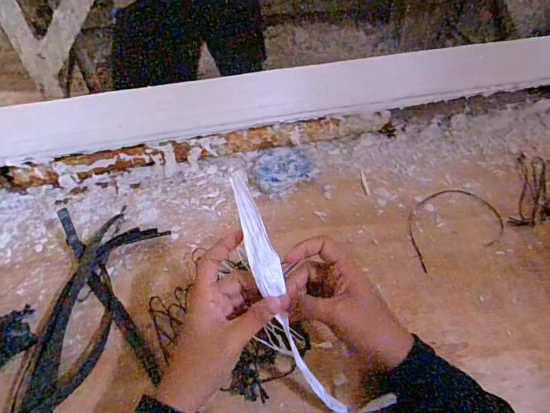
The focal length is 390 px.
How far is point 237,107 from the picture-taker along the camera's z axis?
0.62 meters

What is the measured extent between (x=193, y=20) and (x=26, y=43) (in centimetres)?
58.4

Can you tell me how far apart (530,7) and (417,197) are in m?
1.44

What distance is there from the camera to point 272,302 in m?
0.34

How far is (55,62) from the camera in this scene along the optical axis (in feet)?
4.26

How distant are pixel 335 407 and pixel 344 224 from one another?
0.23 metres

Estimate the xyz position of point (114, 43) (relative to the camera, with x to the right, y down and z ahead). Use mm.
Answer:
(-431, -440, 1062)

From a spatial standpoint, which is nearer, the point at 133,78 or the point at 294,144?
the point at 294,144

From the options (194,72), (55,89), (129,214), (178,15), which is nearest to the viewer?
(129,214)

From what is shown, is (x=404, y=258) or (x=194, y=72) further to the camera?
(x=194, y=72)

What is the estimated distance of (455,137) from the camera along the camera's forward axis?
2.083 ft

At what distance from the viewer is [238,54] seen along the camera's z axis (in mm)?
1145

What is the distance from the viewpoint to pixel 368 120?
60.6 cm

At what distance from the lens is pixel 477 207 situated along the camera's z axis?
547 mm

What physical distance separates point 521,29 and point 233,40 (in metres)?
1.19

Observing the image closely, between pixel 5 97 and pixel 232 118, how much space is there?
195.3 centimetres

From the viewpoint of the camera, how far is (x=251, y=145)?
596 mm

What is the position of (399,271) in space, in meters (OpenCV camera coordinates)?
(0.151, 0.078, 0.477)

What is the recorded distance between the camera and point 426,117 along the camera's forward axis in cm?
65.3

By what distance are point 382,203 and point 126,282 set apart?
1.138 feet

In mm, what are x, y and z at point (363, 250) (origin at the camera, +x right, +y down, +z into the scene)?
(112, 55, 497)

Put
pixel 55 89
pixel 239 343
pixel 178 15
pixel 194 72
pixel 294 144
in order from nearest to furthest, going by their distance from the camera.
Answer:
pixel 239 343 → pixel 294 144 → pixel 178 15 → pixel 194 72 → pixel 55 89

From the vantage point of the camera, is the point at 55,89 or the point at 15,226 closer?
the point at 15,226
